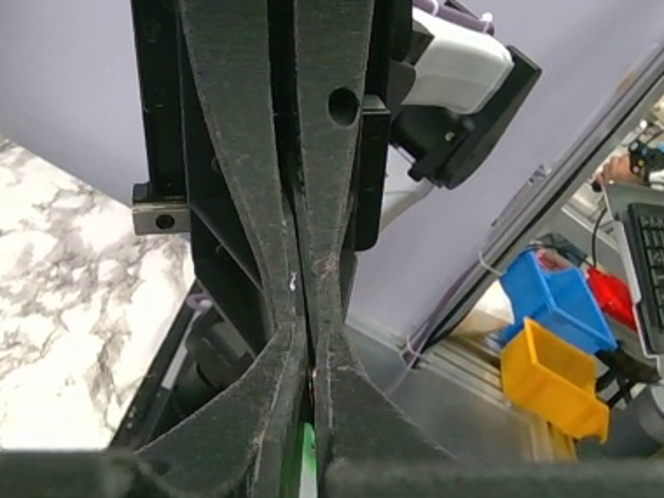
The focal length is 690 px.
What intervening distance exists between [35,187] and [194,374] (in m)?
0.320

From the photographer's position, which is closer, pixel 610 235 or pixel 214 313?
pixel 214 313

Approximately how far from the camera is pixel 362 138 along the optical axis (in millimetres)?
205

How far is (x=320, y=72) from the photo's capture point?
0.553 ft

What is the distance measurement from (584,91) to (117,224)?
57.2 centimetres

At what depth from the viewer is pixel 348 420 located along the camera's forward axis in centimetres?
9.2

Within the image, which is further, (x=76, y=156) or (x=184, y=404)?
(x=76, y=156)

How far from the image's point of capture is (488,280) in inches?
34.71

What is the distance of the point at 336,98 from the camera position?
0.172 m

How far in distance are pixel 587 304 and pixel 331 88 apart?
1105 millimetres

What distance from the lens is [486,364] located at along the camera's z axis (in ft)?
3.484

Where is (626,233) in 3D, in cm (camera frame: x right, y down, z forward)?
(28.1, -1.5, 64.7)

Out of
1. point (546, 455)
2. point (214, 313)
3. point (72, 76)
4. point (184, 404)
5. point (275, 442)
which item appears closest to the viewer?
point (275, 442)

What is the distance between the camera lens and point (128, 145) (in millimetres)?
876

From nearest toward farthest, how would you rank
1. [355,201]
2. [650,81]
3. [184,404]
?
[355,201]
[184,404]
[650,81]

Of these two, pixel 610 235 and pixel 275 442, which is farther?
pixel 610 235

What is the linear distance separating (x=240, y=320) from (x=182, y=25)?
0.081m

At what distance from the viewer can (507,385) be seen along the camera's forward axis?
1.026m

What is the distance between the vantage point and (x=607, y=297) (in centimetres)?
142.9

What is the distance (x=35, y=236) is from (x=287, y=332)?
68.5 cm

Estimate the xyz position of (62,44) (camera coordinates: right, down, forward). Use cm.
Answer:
(-32.2, -24.4, 81.8)

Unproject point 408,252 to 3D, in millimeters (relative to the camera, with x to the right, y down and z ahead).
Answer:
(100, 5, 900)

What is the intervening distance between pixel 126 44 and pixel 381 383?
52.1cm
